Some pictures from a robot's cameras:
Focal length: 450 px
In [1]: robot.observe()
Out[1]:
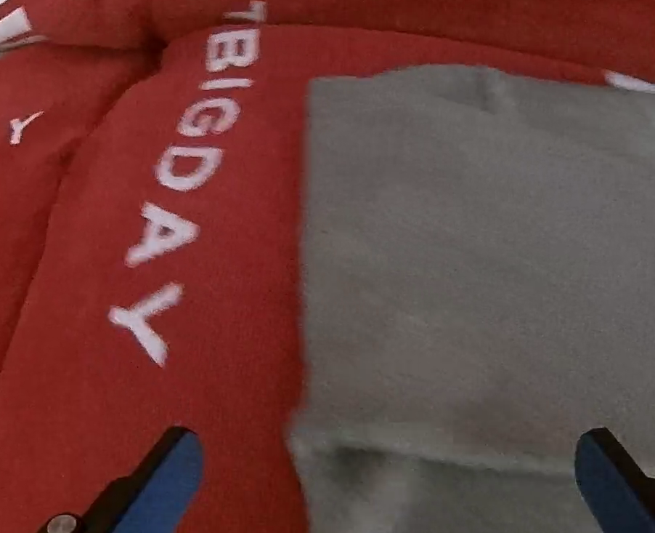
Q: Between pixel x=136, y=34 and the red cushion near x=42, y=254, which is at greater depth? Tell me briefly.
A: pixel x=136, y=34
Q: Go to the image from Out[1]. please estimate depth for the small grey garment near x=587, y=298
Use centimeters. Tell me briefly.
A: Depth: 14.6 centimetres.
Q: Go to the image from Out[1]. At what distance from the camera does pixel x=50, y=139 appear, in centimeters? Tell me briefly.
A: Somewhere near 26.4 centimetres.
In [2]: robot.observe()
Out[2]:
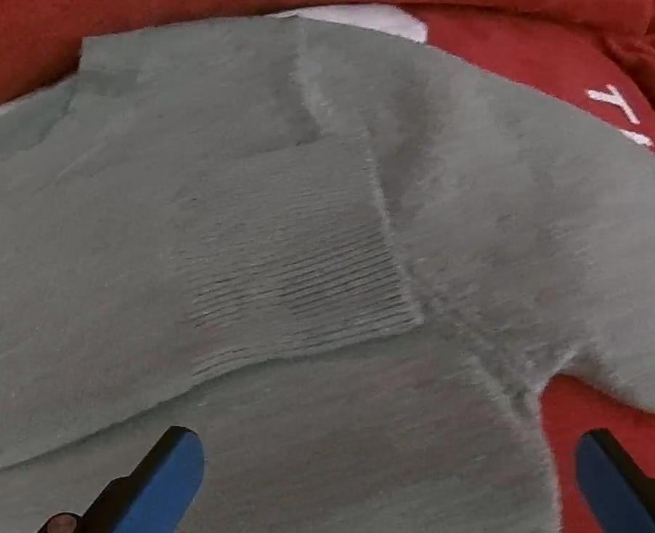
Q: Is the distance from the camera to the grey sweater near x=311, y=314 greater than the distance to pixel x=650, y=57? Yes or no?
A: No.
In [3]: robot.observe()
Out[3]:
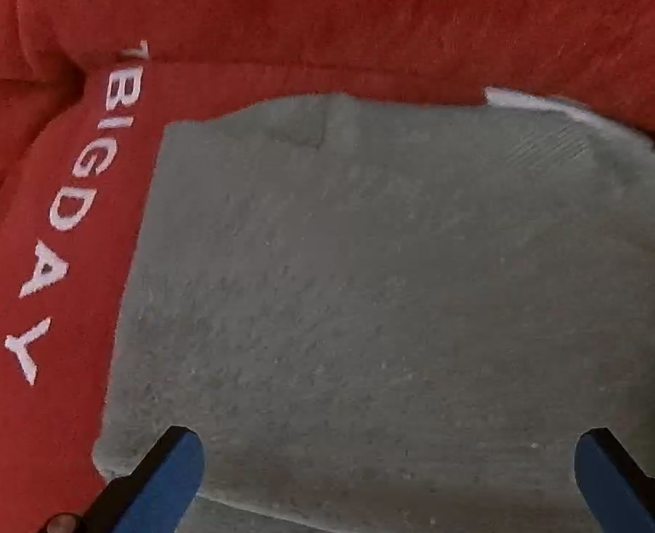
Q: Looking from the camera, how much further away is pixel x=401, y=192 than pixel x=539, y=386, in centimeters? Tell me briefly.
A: Approximately 3.6 centimetres.
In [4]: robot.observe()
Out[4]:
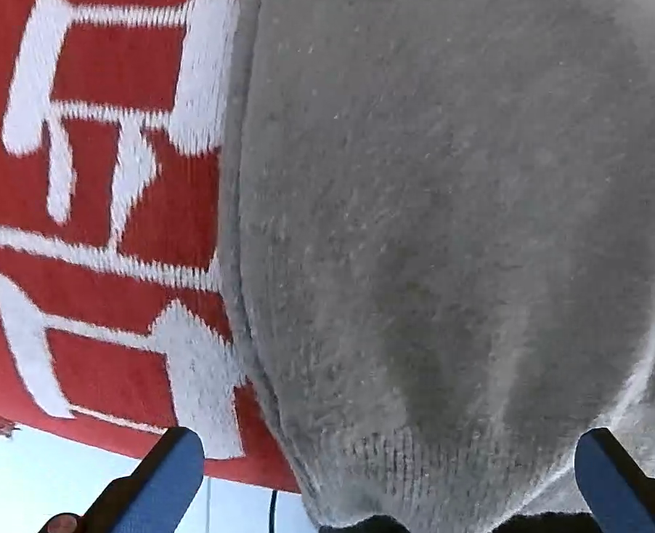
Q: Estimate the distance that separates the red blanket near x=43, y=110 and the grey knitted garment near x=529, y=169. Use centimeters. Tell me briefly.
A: Roughly 13.7 centimetres in a straight line.
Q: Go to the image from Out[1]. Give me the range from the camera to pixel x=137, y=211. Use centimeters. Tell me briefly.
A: Approximately 21.0 centimetres.
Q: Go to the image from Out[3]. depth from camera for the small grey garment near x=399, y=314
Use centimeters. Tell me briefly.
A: 16.0 centimetres or so.
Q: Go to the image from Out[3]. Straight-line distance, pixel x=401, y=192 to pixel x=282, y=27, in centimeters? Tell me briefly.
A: Looks like 10.2 centimetres.
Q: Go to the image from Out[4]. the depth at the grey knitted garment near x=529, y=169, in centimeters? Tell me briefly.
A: It's roughly 10.4 centimetres from the lens.
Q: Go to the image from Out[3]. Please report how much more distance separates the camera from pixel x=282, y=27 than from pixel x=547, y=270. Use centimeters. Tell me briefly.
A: It's 3.2 centimetres deeper.
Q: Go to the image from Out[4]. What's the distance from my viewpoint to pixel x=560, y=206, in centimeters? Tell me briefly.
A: I'd estimate 10.5 centimetres.
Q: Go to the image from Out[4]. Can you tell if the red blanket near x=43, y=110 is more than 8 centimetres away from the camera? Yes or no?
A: Yes.
